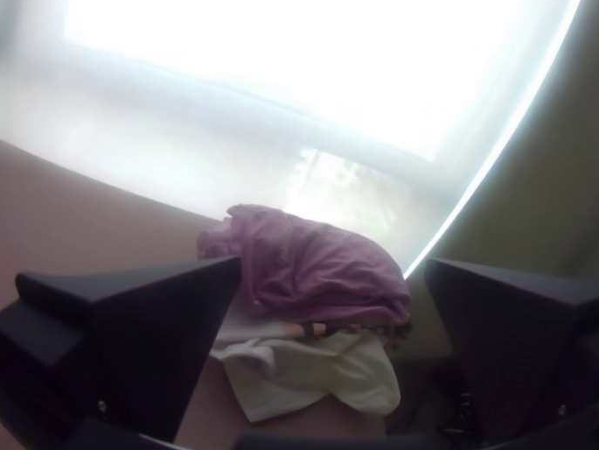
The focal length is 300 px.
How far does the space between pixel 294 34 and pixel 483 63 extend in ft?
1.435

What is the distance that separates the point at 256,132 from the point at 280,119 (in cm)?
6.0

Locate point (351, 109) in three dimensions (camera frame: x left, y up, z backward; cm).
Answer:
(-10.9, 24.8, -60.9)

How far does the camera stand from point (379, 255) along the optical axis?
18.49 inches

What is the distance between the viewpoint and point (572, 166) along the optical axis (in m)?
0.673

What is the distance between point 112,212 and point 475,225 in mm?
950

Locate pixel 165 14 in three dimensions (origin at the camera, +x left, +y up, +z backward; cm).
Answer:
(29.5, 41.6, -46.3)

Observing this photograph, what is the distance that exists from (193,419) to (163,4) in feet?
2.347

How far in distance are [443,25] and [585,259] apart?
131.8cm

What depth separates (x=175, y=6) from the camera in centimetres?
45.5

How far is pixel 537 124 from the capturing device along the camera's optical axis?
599mm

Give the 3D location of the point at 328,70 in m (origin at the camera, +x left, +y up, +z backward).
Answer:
(-0.054, 0.314, -0.555)

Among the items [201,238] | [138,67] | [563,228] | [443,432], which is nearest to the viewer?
[201,238]

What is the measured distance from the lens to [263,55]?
20.98 inches

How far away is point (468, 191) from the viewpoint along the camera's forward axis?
743 mm

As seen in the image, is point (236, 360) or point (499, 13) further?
point (499, 13)

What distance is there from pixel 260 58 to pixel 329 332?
1.685 ft

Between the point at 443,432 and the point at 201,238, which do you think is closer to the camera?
the point at 201,238

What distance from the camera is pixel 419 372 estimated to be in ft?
4.604

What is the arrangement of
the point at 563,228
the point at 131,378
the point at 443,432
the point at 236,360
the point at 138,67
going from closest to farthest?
the point at 131,378 → the point at 236,360 → the point at 138,67 → the point at 563,228 → the point at 443,432

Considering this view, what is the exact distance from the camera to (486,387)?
0.062m

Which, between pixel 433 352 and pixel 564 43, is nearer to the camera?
pixel 564 43

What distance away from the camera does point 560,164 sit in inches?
26.35
